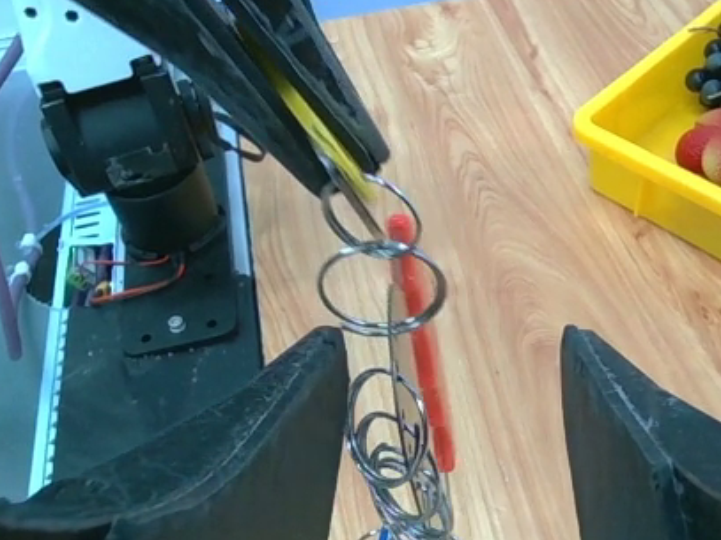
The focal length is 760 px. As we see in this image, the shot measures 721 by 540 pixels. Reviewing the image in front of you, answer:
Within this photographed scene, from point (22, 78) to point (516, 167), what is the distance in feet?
1.468

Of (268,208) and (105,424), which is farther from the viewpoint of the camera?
(268,208)

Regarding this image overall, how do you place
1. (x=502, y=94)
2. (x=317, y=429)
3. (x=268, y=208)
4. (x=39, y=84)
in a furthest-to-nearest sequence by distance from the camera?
(x=502, y=94), (x=268, y=208), (x=39, y=84), (x=317, y=429)

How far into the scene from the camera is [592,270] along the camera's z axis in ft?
1.584

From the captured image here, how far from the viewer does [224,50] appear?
0.112 meters

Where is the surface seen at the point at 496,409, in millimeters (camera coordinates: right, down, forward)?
(79, 80, 428)

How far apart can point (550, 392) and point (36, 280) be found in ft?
1.144

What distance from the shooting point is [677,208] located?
46.7 cm

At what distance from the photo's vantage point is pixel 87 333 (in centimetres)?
50.2

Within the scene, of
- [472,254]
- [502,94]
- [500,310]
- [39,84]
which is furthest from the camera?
[502,94]

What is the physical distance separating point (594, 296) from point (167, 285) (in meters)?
0.276

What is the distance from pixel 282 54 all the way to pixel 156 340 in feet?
1.292

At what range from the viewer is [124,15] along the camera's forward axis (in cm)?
10.3

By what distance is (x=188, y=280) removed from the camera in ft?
1.689

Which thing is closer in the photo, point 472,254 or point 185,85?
point 185,85

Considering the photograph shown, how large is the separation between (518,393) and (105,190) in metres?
0.262

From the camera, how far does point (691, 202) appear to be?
0.453 metres

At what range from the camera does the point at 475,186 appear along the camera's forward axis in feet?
1.800

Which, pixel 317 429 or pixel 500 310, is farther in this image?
pixel 500 310

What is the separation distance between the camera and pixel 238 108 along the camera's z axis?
0.120 m

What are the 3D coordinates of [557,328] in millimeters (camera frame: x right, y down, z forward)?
(122, 36, 458)

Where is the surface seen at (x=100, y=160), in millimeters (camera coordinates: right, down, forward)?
(-140, -60, 435)

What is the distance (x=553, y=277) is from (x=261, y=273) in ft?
0.638
